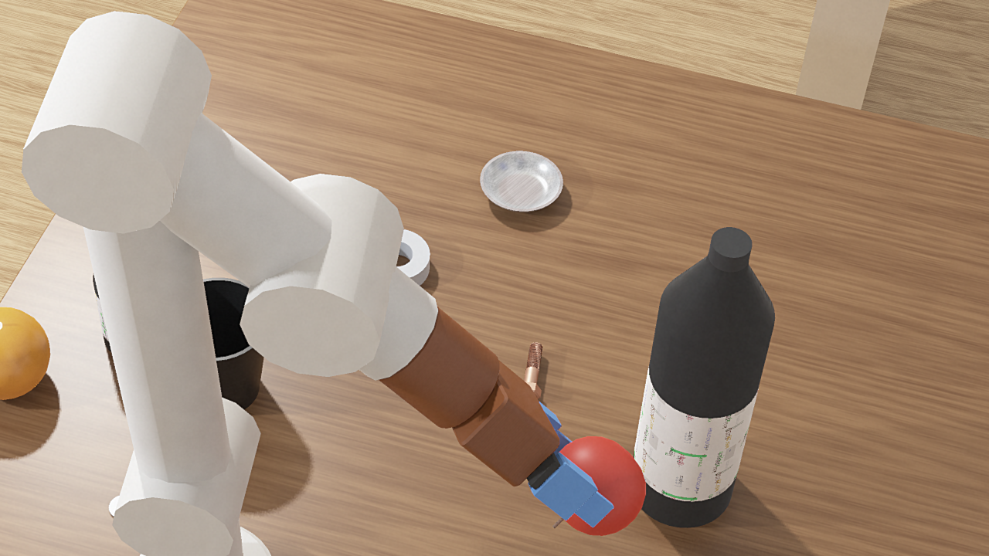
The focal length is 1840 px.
Q1. Work out how far the bottle located at column 703, row 383 is from the camera's viewpoint. No need to be exact.
A1. It's roughly 1.4 m from the lens.

Q2. Work out how far the surface at column 592, row 15 is from the camera's viewpoint. No need to be exact.
A2. It's roughly 3.2 m from the lens.

Q3. Work out how far the bowl located at column 521, row 181 is from the camera's viewpoint. No need to be exact.
A3. It's roughly 1.8 m from the lens.

Q4. Work out how far the bolt located at column 534, row 367 is from the camera's viewpoint. No need to be exact.
A4. It's roughly 1.6 m from the lens.

Q5. Work out how far the surface at column 148, row 479 is from the camera's viewpoint. No need to be exact.
A5. It's roughly 1.3 m from the lens.

Q6. Work out how far the surface at column 517, row 170 is from the camera's viewpoint. No need to be exact.
A6. It's roughly 1.8 m from the lens.

Q7. depth from camera for the surface at column 362, row 337
No need to be exact.
A7. The surface at column 362, row 337 sits about 1.1 m away.

